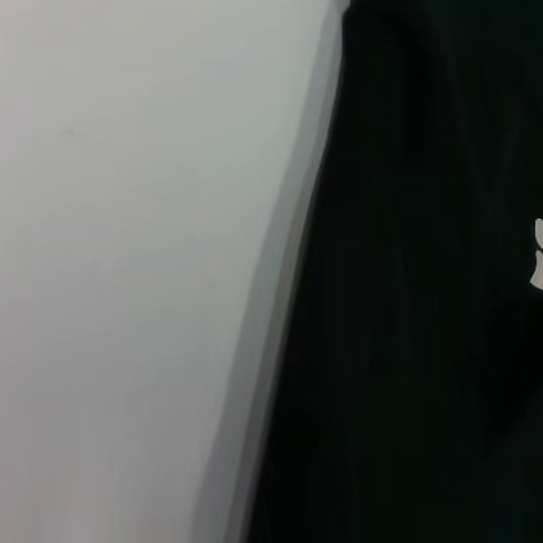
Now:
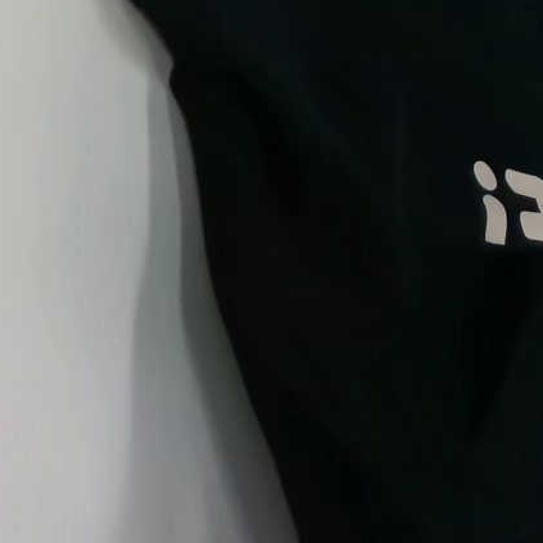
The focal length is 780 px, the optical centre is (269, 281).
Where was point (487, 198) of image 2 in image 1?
[538, 253]
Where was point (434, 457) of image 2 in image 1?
[451, 452]
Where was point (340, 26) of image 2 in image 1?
[483, 42]
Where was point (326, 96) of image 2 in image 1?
[464, 92]
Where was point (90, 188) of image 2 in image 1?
[258, 71]
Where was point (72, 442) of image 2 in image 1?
[179, 287]
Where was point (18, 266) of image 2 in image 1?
[185, 107]
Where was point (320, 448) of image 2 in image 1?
[368, 397]
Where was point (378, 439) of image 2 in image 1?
[415, 412]
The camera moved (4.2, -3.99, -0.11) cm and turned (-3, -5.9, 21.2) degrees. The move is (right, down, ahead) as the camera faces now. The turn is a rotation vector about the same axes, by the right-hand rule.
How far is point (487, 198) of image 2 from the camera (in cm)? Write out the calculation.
Same point in image 1: (538, 253)
Lens distortion: small
With the camera's turn undone = (538, 253) rotated by (3, 5.9, -21.2) degrees = (594, 96)
Disparity in x = 594 - 487 = 107 px
Pixels from centre = 594 - 269 = 325 px
Depth = (focal length × move right - pixels from centre × move ahead) / disparity = (780 × 4.2 - 325 × (-0.11)) / 107 = (3276 - (-35.75)) / 107 = 3311.75 / 107 = 31.0 cm
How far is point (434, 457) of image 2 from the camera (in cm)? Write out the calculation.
Same point in image 1: (451, 452)
Lens distortion: small
With the camera's turn undone = (451, 452) rotated by (3, 5.9, -21.2) degrees = (579, 322)
Disparity in x = 579 - 434 = 145 px
Pixels from centre = 579 - 269 = 310 px
Depth = (focal length × move right - pixels from centre × move ahead) / disparity = (780 × 4.2 - 310 × (-0.11)) / 145 = (3276 - (-34.1)) / 145 = 3310.1 / 145 = 22.8 cm
